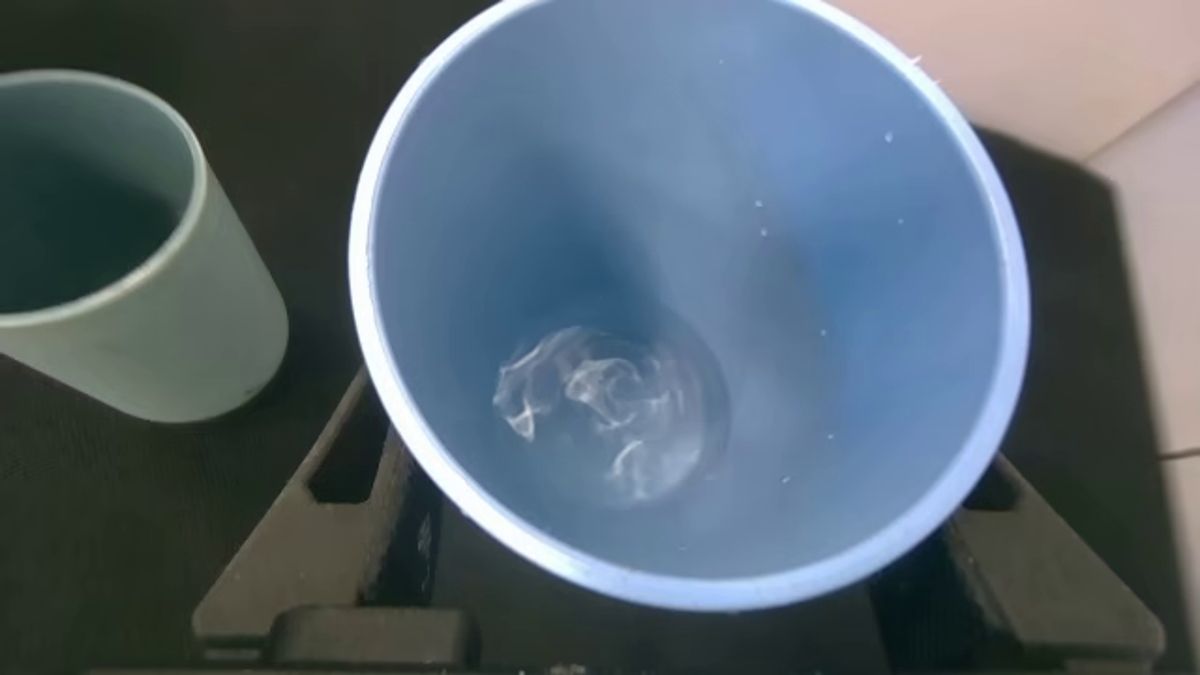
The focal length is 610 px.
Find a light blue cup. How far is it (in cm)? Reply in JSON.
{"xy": [681, 179], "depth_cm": 11.9}
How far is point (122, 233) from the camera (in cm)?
20.6
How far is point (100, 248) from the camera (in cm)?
20.4
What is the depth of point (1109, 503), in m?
0.287
